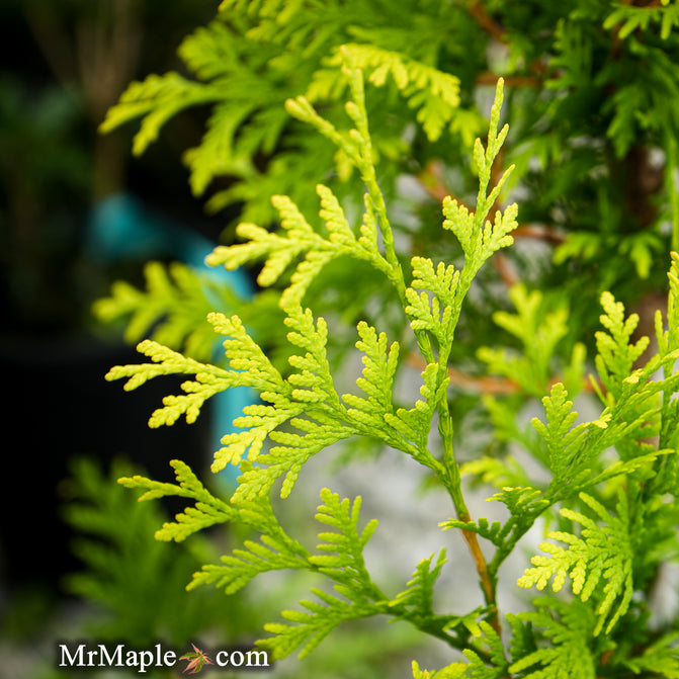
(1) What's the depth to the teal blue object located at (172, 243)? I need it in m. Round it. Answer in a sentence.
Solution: The camera is separated from the teal blue object located at (172, 243) by 0.51m.
